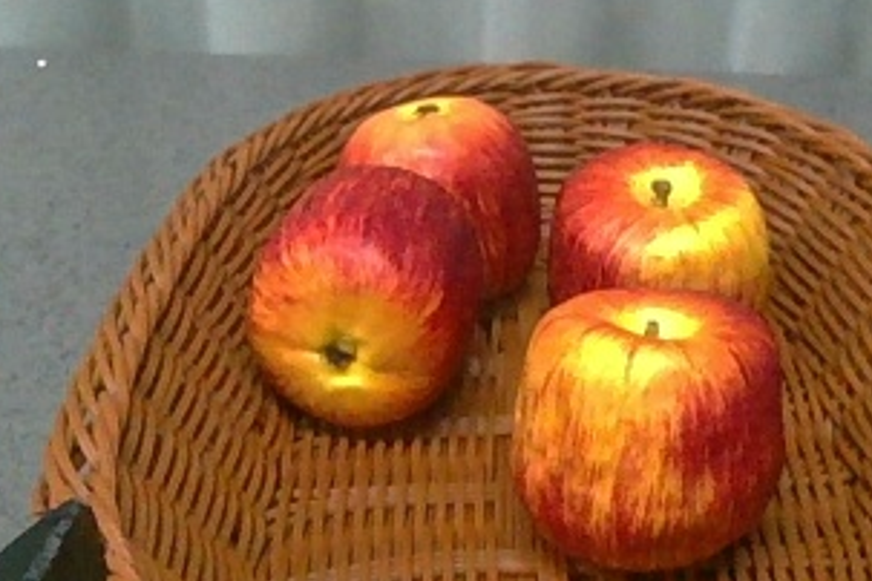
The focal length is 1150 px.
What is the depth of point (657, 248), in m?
0.33
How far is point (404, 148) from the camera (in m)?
0.36
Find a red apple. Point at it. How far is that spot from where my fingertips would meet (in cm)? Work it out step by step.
Where the fingertips would meet: at (563, 520), depth ~ 10.2 cm
Red apple: at (453, 139), depth ~ 36.8 cm
Ahead = object depth - fingertip depth = 36.8 - 10.2 = 26.6 cm
Right of the fingertips ~ -1.2 cm
Down from the fingertips ~ -6.6 cm
Distance = sqrt(ahead**2 + right**2 + down**2) = sqrt(26.6**2 + (-1.2)**2 + (-6.6)**2) = 27.4 cm
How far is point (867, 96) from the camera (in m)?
0.63
